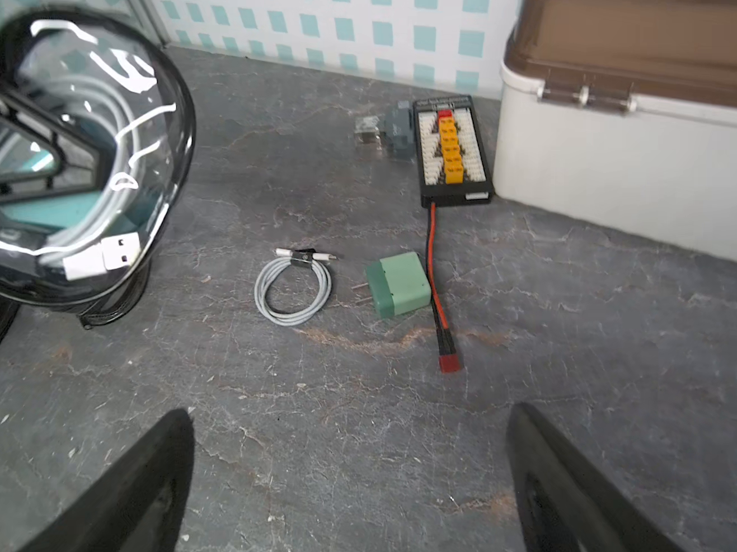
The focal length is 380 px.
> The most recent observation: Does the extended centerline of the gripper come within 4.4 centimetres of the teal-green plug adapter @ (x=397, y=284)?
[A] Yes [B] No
B
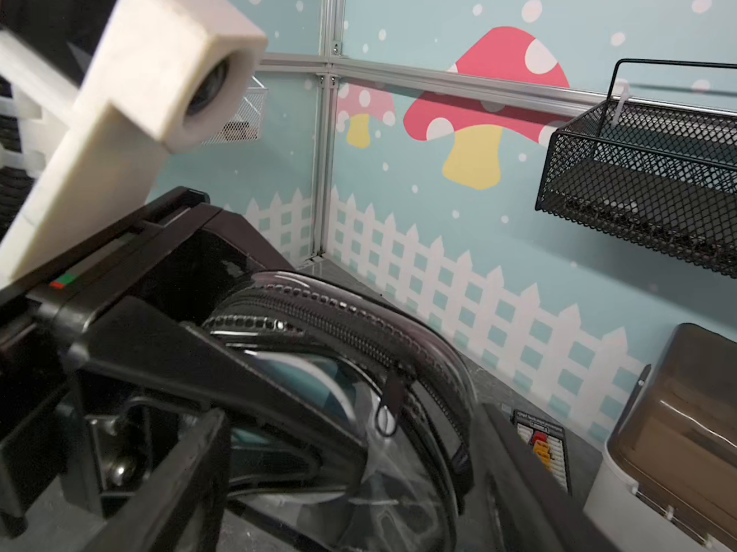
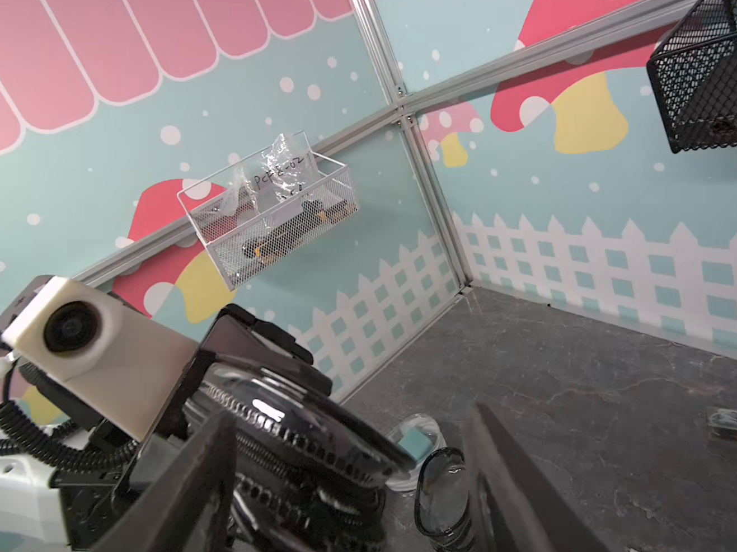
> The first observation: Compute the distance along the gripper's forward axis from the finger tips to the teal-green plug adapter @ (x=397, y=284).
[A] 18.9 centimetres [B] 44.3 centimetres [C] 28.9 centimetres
A
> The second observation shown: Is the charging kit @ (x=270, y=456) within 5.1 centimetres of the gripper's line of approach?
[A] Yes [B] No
A
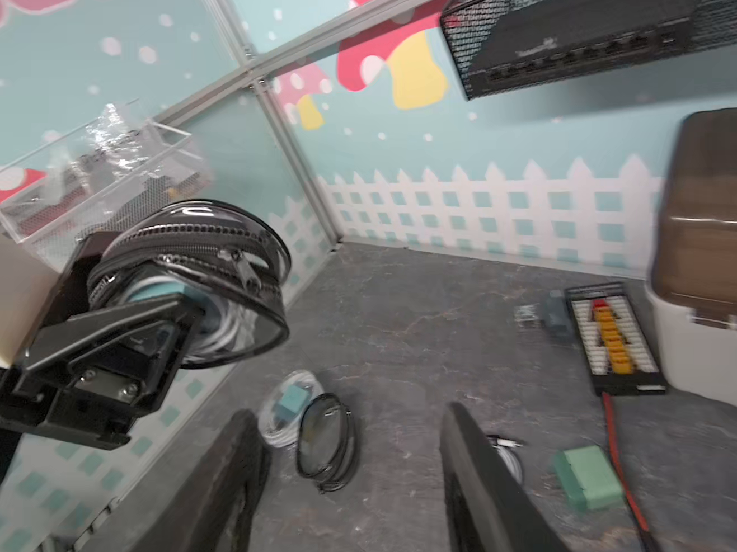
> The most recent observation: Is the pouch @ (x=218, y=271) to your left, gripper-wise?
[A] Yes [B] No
A
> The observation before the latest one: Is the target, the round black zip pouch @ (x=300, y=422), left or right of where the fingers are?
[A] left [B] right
A
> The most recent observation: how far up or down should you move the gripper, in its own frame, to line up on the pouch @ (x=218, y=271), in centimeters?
up by 0.3 centimetres
